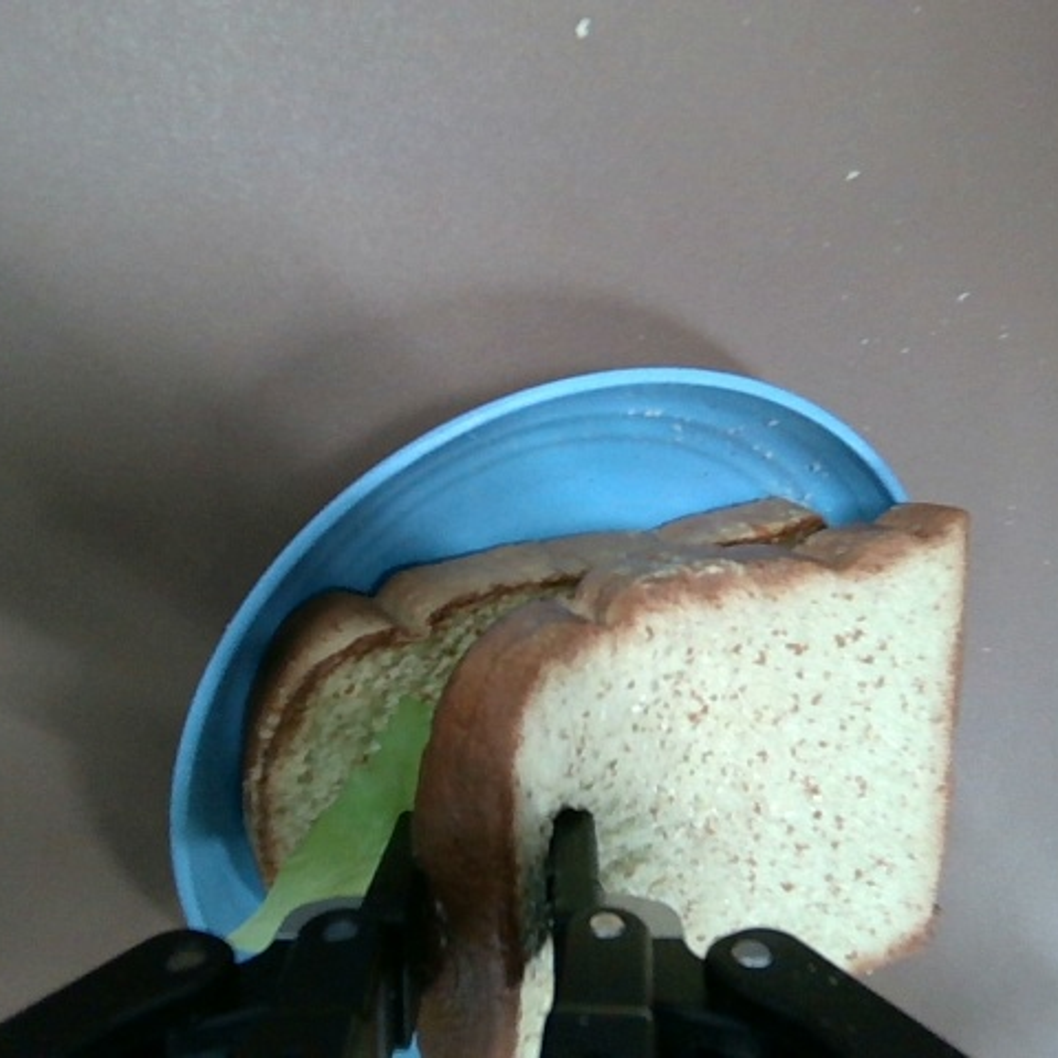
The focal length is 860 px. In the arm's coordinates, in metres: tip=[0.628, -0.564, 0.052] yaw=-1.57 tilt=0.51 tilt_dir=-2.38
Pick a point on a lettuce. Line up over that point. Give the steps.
Lettuce: pixel (336, 858)
Spot straight below the gripper: (420, 695)
Error right in the image ~ -0.028 m
Error up in the image ~ 0.003 m
Image right, in the arm's axes = (cos(yaw), sin(yaw)) = (cos(-1.57), sin(-1.57)) = (0.001, -1.000)
Image up, in the arm's axes = (-sin(yaw), cos(yaw)) = (1.000, 0.001)
Move = error right * image right + error up * image up = -0.028 * (0.001, -1.000) + 0.003 * (1.000, 0.001) = (0.003, 0.028) m
Target = tip + move = (0.628, -0.564) + (0.003, 0.028) = (0.631, -0.536) m
Distance to move = sqrt(0.003**2 + 0.028**2) = 0.028 m
Lined up before moving (within 0.02 m)? 0.028 >= 0.02, so no
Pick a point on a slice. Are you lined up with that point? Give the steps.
Slice: pixel (743, 706)
Spot straight below the gripper: (420, 695)
Error right in the image ~ 0.052 m
Error up in the image ~ 0.024 m
Image right, in the arm's axes = (cos(yaw), sin(yaw)) = (cos(-1.57), sin(-1.57)) = (0.001, -1.000)
Image up, in the arm's axes = (-sin(yaw), cos(yaw)) = (1.000, 0.001)
Move = error right * image right + error up * image up = 0.052 * (0.001, -1.000) + 0.024 * (1.000, 0.001) = (0.024, -0.052) m
Target = tip + move = (0.628, -0.564) + (0.024, -0.052) = (0.652, -0.616) m
Distance to move = sqrt(0.024**2 + (-0.052)**2) = 0.057 m
Lined up (within 0.02 m)? 0.057 >= 0.02, so no
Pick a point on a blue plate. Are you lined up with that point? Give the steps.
Blue plate: pixel (611, 450)
Spot straight below the gripper: (420, 695)
Error right in the image ~ 0.049 m
Error up in the image ~ 0.059 m
Image right, in the arm's axes = (cos(yaw), sin(yaw)) = (cos(-1.57), sin(-1.57)) = (0.001, -1.000)
Image up, in the arm's axes = (-sin(yaw), cos(yaw)) = (1.000, 0.001)
Move = error right * image right + error up * image up = 0.049 * (0.001, -1.000) + 0.059 * (1.000, 0.001) = (0.059, -0.049) m
Target = tip + move = (0.628, -0.564) + (0.059, -0.049) = (0.687, -0.613) m
Distance to move = sqrt(0.059**2 + (-0.049)**2) = 0.077 m
Lined up (within 0.02 m)? 0.077 >= 0.02, so no
